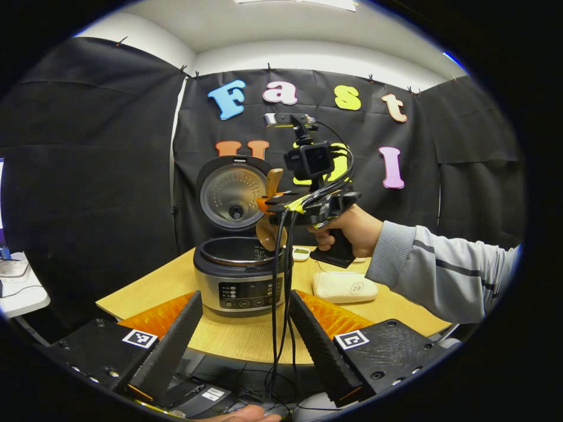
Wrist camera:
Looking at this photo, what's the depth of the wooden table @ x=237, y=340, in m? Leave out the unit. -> 0.265
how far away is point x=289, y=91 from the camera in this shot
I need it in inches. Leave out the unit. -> 39.0
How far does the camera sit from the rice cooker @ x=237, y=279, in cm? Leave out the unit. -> 31.3
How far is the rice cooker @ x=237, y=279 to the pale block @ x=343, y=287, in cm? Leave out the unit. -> 27.4
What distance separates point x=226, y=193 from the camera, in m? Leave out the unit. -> 0.486
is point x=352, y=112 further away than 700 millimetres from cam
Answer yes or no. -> Yes.
